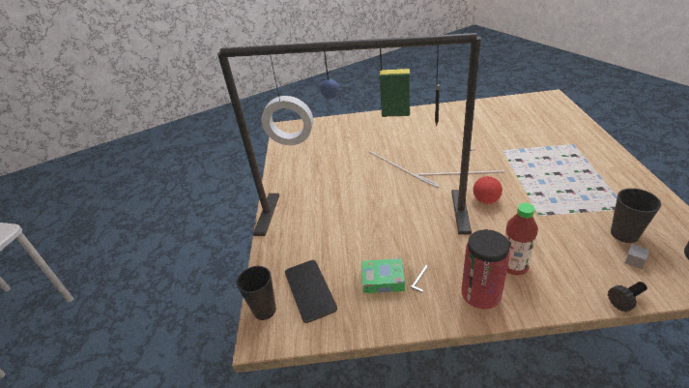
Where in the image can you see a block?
(637, 256)

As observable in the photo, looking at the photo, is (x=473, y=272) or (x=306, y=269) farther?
(x=306, y=269)

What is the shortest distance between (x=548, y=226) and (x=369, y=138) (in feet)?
2.012

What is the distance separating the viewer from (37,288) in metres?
2.119

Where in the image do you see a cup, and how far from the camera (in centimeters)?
[630,219], 86.9 centimeters

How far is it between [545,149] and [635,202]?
1.137 ft

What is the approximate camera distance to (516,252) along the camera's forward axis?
83.9 centimetres

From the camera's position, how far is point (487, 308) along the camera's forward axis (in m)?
0.814

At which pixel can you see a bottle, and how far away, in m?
[521,239], 0.816 m

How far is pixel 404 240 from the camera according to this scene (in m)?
0.992

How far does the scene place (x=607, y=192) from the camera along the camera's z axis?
1.049m

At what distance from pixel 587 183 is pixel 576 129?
0.284 meters

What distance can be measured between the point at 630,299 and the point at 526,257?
0.188m

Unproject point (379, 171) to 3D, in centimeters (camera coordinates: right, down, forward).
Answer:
(10.3, -6.5, 122.0)

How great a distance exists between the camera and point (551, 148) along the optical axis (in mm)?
1222

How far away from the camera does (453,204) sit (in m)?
1.065

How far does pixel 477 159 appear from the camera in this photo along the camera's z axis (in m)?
1.219

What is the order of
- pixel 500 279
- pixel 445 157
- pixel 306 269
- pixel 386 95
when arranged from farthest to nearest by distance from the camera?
pixel 445 157 → pixel 306 269 → pixel 386 95 → pixel 500 279

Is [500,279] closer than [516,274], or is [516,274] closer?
[500,279]

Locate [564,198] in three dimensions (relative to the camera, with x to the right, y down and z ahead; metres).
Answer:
(0.556, 0.012, 1.046)
